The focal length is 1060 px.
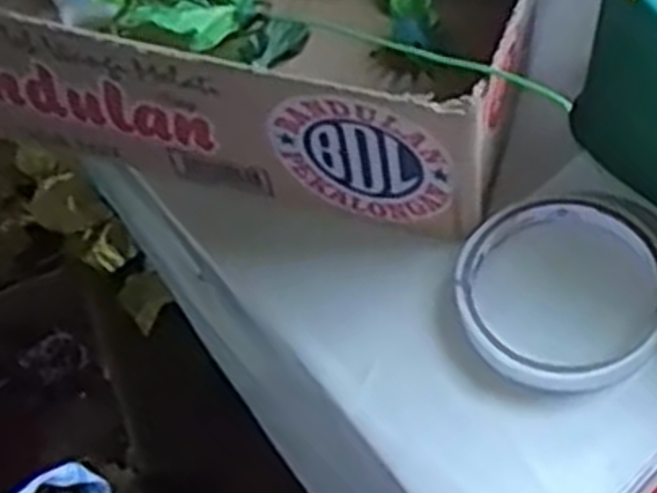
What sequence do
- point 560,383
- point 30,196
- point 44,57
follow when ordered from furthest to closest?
1. point 30,196
2. point 44,57
3. point 560,383

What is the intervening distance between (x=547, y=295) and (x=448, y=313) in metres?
0.042

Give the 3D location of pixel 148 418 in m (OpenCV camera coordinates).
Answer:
(-0.167, 0.164, 1.039)

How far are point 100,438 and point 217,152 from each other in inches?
25.55

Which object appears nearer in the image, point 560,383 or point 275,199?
point 560,383

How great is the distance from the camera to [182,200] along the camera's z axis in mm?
491

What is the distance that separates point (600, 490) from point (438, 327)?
0.091 m

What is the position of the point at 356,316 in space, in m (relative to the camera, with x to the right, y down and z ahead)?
(0.012, 0.029, 0.438)

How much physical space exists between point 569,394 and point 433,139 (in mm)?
112

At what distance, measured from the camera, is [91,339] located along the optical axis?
43.00 inches

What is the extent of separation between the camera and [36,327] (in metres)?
1.092

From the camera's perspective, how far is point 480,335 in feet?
1.360

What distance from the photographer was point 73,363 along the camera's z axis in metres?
1.091

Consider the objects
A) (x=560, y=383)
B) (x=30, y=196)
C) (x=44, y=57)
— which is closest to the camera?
(x=560, y=383)

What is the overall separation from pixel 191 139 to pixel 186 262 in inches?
3.28

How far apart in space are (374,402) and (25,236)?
736 millimetres

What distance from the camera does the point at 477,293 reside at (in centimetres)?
42.9

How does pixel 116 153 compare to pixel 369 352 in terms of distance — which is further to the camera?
pixel 116 153

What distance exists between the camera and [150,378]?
1047mm

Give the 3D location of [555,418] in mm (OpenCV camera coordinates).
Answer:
(87, 67, 402)

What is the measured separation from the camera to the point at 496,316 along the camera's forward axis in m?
0.424

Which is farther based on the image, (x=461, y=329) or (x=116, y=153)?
(x=116, y=153)

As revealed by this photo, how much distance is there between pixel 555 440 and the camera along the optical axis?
0.397 metres
